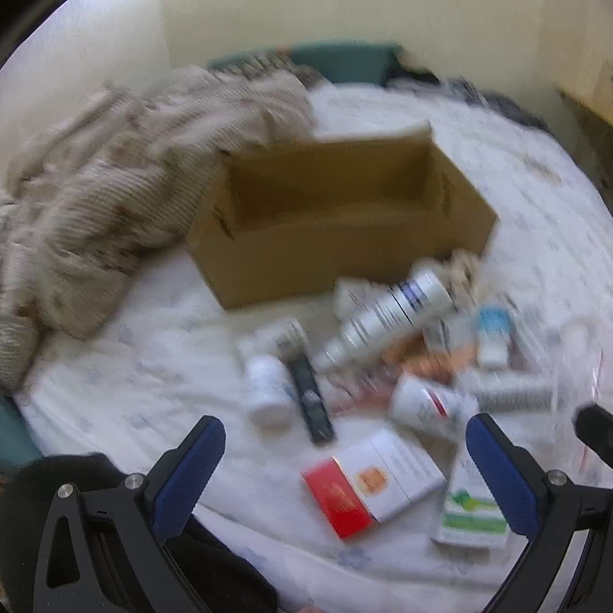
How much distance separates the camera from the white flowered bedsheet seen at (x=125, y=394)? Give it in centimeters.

That's 23.5 cm.

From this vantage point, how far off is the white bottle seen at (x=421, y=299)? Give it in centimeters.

About 21.3 cm.

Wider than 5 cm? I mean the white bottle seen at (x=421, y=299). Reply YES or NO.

NO

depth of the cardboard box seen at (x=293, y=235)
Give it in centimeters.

The depth is 23.0 cm.

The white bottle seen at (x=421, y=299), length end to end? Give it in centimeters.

I'd say 12.7 cm.

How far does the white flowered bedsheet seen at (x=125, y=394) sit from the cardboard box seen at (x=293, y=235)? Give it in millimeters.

Approximately 237 mm.

